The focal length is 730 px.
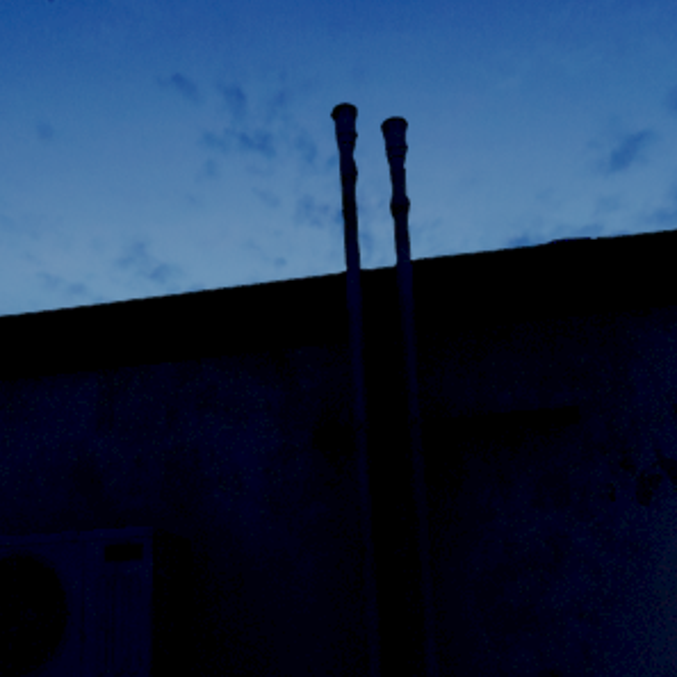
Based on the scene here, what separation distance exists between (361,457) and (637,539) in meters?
1.03

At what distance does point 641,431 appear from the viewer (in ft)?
8.78

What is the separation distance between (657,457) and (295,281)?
1537mm

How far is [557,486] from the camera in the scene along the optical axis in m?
2.64

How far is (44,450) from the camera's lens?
3042 millimetres

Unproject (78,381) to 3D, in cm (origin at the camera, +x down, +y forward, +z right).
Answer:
(20, 314, -112)

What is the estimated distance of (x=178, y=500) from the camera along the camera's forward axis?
286 cm

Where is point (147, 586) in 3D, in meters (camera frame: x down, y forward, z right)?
(0.83, 2.32, -0.64)

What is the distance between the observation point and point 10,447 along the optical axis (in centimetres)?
307

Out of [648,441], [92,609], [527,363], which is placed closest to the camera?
[92,609]

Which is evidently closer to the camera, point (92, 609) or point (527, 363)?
point (92, 609)

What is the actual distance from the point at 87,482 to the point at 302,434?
3.04ft

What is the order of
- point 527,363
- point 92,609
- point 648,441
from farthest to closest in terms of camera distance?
1. point 527,363
2. point 648,441
3. point 92,609

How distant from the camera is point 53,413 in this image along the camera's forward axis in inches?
122

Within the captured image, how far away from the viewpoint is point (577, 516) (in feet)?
8.50

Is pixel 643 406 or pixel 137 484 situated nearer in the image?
pixel 643 406

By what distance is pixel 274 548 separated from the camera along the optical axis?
2719mm

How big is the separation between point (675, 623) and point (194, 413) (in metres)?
1.97

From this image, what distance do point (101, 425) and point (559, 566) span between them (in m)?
1.92

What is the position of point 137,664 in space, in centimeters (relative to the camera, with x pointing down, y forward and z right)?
(107, 222, -66)

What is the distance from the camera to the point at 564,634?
7.98 feet

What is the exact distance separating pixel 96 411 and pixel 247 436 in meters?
0.68
